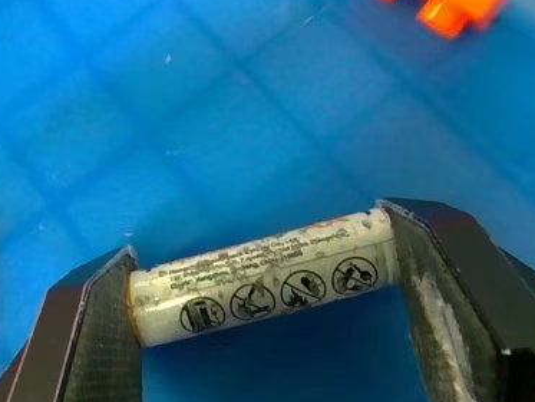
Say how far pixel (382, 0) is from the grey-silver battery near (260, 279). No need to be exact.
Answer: 7 cm
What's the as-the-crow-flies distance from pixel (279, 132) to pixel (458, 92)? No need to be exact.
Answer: 4 cm
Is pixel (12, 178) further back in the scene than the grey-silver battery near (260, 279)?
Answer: yes
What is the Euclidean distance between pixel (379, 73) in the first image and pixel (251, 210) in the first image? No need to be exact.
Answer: 4 cm
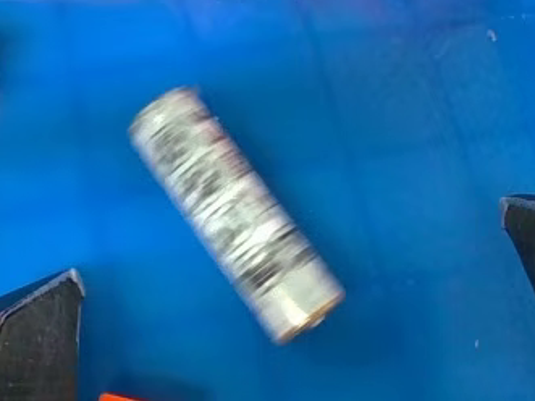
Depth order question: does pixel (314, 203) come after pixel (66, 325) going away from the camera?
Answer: yes
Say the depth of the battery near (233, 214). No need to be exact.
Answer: 11 cm
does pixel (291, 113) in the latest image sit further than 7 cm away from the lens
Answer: yes
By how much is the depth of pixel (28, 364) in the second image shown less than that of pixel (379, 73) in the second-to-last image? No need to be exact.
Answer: 5 cm
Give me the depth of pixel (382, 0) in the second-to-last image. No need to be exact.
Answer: 13 cm
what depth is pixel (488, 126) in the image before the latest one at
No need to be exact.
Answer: 12 cm
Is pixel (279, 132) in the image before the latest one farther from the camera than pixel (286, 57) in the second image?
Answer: no
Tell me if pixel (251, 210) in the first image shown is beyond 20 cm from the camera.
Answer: no
